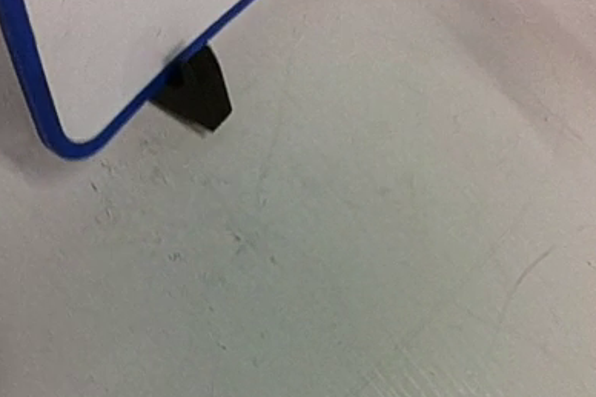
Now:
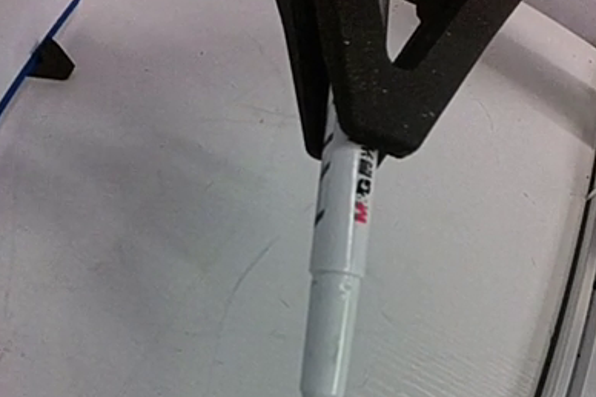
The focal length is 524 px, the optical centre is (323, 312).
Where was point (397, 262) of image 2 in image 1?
out of view
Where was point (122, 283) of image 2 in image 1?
[409, 224]
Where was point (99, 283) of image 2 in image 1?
[383, 212]
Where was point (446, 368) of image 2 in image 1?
out of view
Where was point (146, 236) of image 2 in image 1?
[439, 182]
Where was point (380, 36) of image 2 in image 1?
moved
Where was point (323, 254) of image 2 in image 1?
moved
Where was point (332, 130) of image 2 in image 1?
moved
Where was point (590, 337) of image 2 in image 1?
out of view
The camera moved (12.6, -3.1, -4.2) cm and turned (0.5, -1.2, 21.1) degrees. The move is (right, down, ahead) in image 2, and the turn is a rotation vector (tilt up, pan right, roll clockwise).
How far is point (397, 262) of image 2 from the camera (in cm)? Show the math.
Match in image 1: out of view, so can't triangulate
Depth ≈ 29.2 cm
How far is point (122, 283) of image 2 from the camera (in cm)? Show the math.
Match in image 1: (409, 224)
Lens distortion: too large to triangulate
Depth ≈ 25.1 cm
